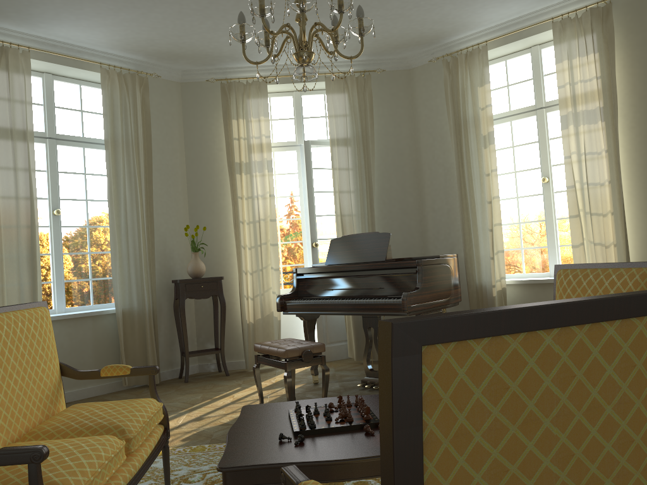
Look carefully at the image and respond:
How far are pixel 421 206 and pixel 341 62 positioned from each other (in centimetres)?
200

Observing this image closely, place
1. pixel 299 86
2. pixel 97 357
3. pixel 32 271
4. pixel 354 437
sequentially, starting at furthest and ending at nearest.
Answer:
1. pixel 299 86
2. pixel 97 357
3. pixel 32 271
4. pixel 354 437

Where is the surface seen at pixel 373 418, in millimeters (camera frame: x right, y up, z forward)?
(209, -742, 2363)

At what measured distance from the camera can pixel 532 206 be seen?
20.4 ft

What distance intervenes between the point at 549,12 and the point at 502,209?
83.1 inches

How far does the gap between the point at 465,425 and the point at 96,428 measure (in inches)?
76.9

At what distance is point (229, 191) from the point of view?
22.1 feet

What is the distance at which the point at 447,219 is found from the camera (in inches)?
259

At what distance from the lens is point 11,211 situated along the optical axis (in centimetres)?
513

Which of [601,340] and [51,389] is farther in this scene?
[51,389]

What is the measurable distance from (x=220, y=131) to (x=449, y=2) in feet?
9.79

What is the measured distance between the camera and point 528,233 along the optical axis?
6.25 metres

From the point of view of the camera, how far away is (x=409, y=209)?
6818 mm

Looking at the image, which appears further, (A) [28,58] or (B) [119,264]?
(B) [119,264]

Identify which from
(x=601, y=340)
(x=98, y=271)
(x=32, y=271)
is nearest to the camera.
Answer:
(x=601, y=340)

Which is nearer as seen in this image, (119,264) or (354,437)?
(354,437)

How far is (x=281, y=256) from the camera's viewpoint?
7056 millimetres

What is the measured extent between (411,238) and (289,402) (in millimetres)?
4258

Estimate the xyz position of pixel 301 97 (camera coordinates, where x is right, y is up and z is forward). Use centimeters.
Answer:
(-28, 185, 713)

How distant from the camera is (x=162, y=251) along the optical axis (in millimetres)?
6418

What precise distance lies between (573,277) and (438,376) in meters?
2.24

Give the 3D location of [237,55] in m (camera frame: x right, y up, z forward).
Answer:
(-0.97, 2.12, 6.33)

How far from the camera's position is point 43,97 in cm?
587
